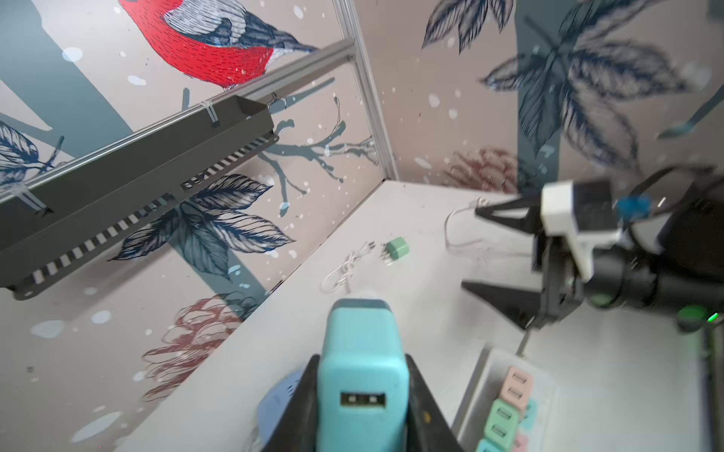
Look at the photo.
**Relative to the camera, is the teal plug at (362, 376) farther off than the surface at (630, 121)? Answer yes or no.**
No

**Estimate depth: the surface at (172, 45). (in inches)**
About 18.8 inches

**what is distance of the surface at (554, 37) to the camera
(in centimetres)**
About 46.6 centimetres

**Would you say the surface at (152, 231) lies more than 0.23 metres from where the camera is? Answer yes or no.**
Yes

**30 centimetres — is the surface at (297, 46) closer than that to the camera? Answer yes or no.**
No

